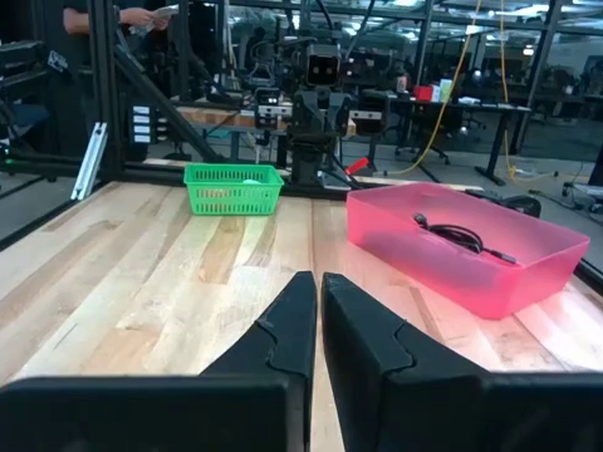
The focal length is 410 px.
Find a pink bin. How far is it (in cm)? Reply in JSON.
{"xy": [494, 286], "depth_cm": 40.3}
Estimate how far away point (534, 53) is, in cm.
425.8
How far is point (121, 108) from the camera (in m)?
0.721
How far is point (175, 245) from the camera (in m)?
0.531
